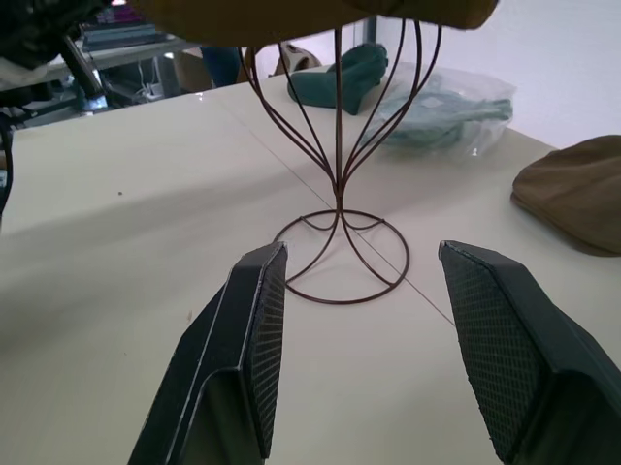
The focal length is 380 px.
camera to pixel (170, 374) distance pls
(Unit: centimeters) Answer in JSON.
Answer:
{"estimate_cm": 6.1}
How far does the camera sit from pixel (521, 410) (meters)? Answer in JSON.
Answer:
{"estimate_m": 0.063}
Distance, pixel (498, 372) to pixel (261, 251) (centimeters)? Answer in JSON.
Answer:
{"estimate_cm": 5.3}
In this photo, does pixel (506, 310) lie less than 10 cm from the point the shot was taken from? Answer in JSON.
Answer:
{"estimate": true}
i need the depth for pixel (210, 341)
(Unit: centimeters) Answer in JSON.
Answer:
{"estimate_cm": 6.4}
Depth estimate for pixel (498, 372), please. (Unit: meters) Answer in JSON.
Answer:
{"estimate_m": 0.070}
